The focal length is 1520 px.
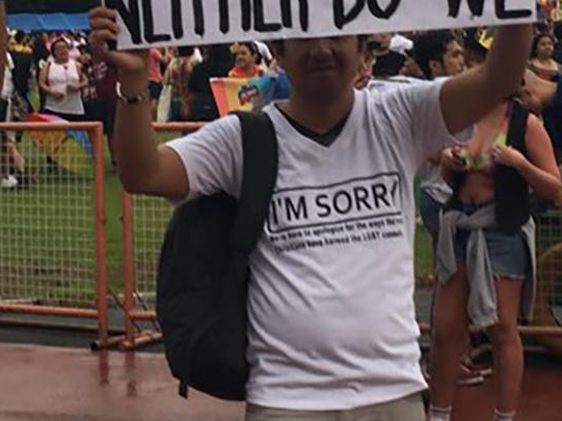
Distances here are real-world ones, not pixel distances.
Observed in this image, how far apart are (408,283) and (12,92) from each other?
1719 centimetres

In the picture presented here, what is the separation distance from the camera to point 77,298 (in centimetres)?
1004

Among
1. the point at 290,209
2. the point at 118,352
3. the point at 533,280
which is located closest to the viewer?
the point at 290,209

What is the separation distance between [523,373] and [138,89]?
4.99 meters

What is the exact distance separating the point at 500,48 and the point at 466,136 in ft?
1.14

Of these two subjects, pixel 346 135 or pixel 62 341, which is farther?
pixel 62 341

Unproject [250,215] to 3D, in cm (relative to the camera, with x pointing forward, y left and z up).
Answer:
(366, 7, -1)

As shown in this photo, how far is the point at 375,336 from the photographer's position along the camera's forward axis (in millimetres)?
3651

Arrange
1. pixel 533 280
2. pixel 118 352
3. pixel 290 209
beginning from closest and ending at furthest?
pixel 290 209
pixel 533 280
pixel 118 352

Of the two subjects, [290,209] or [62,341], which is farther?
[62,341]

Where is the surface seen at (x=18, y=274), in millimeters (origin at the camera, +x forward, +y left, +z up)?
(10020, 1731, -420)

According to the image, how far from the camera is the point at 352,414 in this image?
143 inches

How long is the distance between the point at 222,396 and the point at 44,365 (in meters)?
5.43

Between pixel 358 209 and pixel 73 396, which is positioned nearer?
pixel 358 209

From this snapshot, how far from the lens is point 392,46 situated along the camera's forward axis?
13.4 meters

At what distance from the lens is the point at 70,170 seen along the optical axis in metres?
9.72

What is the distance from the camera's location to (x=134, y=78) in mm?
3667

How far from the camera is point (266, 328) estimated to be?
3.65 m

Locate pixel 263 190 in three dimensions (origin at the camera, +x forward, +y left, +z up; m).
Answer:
(3.67, 0.04, 0.05)

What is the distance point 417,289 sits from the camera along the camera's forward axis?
9.80m

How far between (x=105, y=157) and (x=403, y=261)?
6086mm

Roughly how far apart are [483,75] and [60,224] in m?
6.32

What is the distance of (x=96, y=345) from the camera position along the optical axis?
9394 millimetres
